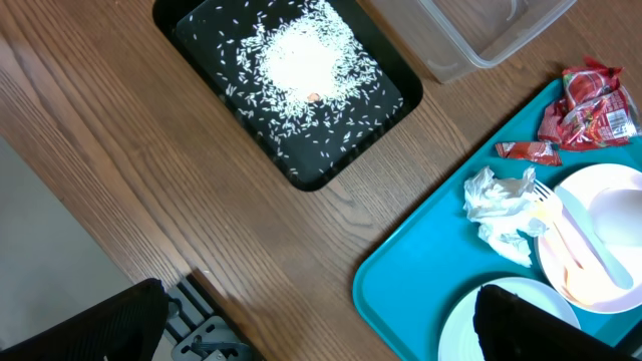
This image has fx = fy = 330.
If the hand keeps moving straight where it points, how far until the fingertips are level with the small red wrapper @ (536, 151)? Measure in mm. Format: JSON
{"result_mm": 298}
